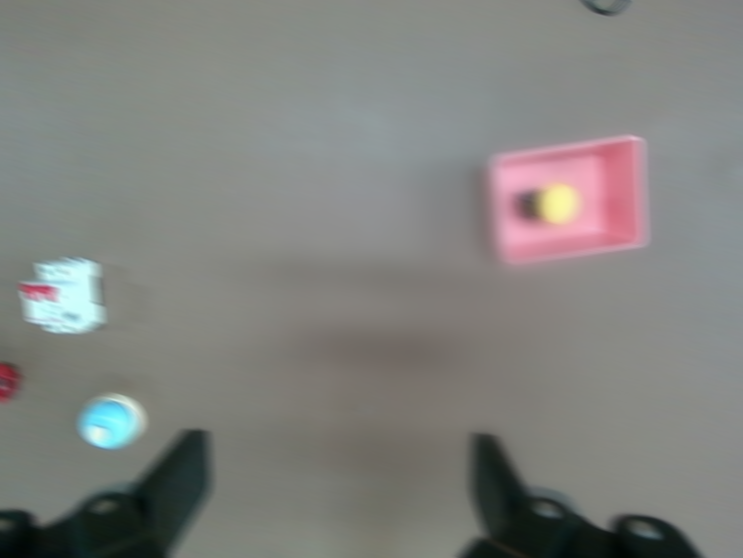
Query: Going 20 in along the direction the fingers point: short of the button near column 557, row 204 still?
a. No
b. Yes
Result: a
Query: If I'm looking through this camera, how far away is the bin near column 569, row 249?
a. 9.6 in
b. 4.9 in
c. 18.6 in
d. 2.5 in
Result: c
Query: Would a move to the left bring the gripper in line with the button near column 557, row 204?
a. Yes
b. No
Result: b
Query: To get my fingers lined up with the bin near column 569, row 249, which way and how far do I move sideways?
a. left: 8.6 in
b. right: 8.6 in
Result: b
